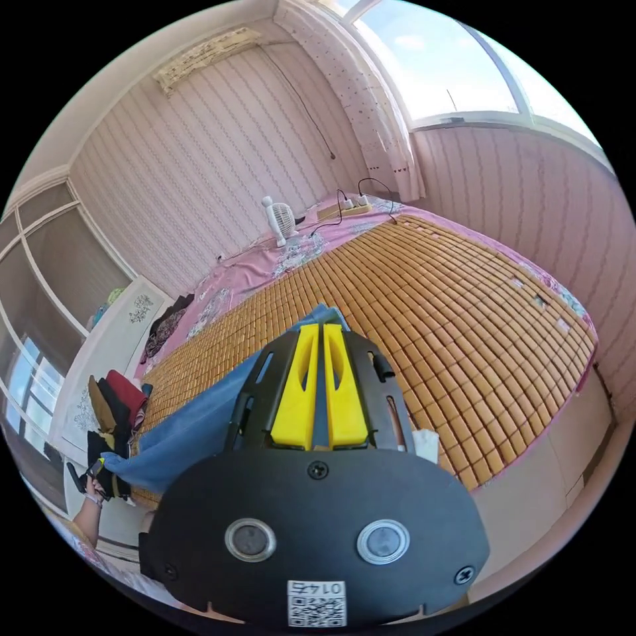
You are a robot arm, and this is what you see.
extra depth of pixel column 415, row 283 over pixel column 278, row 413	387 millimetres
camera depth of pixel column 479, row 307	322 millimetres
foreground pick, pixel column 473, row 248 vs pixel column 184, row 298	pixel column 473, row 248
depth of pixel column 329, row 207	1289 millimetres
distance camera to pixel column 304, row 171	1406 millimetres
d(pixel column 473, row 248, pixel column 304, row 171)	1680 millimetres
